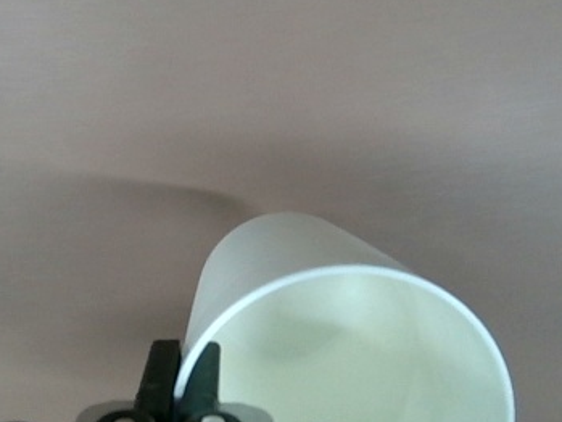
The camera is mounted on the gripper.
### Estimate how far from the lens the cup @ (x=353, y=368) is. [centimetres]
20 cm.

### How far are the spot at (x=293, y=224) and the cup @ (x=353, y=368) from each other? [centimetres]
5 cm.

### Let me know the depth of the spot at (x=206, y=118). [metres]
0.24 m.

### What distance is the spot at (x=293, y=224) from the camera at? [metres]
0.21 m.

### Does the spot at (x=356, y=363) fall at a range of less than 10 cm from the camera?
No.

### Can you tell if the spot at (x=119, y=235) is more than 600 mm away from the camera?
No.

